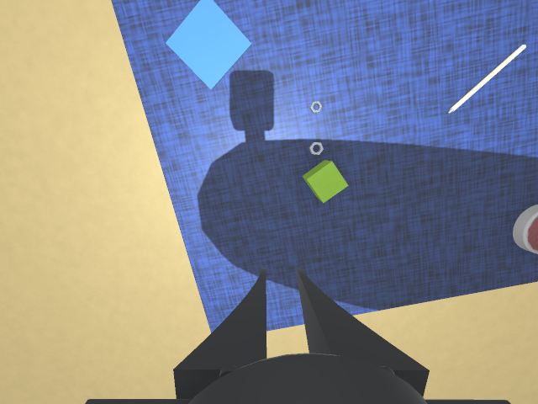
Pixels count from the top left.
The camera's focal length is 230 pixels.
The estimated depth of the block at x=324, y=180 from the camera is 13.6 inches.
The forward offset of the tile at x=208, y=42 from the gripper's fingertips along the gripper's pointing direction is 10.7 inches.
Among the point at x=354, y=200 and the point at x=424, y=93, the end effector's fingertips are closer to the point at x=354, y=200.
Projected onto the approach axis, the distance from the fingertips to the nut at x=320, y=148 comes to 10.3 inches.
